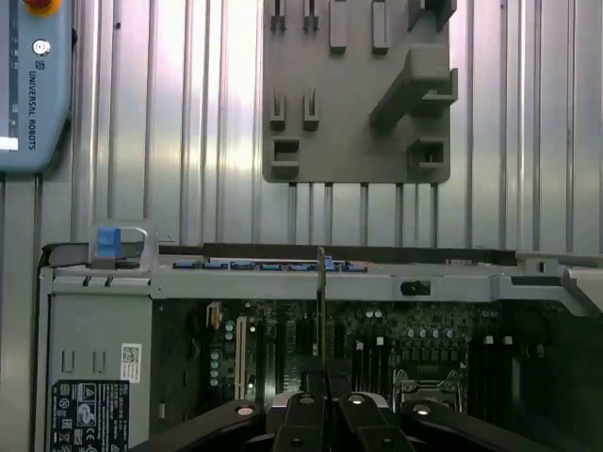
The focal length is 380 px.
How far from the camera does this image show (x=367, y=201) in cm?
41.4

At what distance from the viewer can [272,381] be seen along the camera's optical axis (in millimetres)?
387

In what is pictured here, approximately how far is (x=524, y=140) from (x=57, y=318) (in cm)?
47.9

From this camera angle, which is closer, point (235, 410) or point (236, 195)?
point (235, 410)

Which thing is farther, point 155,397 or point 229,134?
point 229,134

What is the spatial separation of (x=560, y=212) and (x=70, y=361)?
1.616ft

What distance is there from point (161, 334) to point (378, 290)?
15.3 cm

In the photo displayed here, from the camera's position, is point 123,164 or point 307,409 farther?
point 123,164

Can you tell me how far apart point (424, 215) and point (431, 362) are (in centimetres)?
15.9

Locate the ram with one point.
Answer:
(320, 301)

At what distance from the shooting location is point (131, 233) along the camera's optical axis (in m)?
0.28

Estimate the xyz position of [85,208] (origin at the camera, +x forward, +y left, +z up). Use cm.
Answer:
(40.4, 23.4, 2.5)

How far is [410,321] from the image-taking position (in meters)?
0.40

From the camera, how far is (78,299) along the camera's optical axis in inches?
9.46

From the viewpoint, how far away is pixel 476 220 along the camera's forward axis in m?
0.42

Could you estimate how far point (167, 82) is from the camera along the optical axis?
1.342 ft

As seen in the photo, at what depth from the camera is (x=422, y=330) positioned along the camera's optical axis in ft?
1.27

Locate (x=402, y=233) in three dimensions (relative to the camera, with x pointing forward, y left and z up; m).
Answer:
(0.415, -0.114, -0.002)
